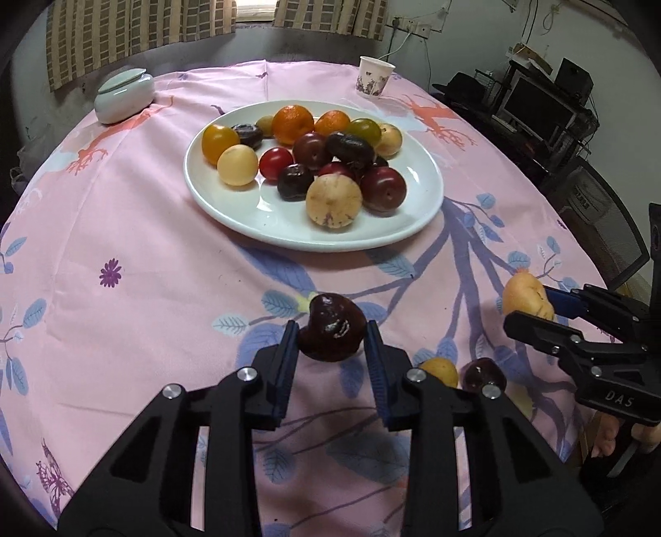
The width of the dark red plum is 3 cm.
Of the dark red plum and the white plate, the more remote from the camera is the white plate.
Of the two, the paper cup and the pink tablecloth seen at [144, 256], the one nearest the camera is the pink tablecloth.
